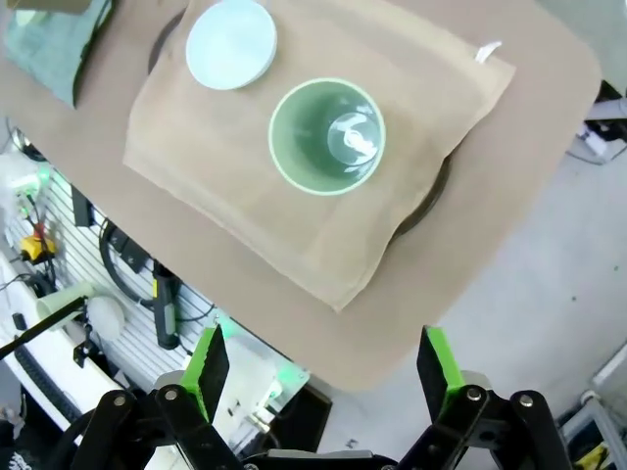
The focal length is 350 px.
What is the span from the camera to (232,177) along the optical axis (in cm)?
44.3

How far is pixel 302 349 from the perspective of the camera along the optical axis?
0.506 metres

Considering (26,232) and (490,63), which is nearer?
(490,63)

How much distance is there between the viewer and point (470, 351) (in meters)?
1.420

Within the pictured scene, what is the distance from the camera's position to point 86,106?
0.491m

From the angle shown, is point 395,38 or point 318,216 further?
point 318,216

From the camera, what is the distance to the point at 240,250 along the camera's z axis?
0.487 metres

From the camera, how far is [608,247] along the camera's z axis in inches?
44.16

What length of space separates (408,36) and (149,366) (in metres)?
0.899

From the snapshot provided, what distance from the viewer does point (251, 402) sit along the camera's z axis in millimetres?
604

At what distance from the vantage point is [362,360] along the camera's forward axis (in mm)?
487

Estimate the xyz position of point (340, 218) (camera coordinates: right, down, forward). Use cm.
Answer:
(3.0, -3.3, 42.6)

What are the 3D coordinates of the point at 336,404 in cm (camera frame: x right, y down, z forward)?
(10.5, 79.0, 166.0)

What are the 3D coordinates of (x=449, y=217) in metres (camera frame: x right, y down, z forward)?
(0.159, -0.034, 0.403)

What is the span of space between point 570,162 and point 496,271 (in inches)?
21.17

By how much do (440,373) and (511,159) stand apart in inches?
13.63

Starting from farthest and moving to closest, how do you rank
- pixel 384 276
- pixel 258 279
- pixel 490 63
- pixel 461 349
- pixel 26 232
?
pixel 461 349
pixel 26 232
pixel 258 279
pixel 384 276
pixel 490 63

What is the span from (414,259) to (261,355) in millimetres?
398

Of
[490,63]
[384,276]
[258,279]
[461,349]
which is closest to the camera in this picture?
[490,63]

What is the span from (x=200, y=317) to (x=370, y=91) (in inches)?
22.29

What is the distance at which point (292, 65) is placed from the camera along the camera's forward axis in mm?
390

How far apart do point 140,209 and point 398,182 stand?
1.275ft

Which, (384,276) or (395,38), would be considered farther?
(384,276)
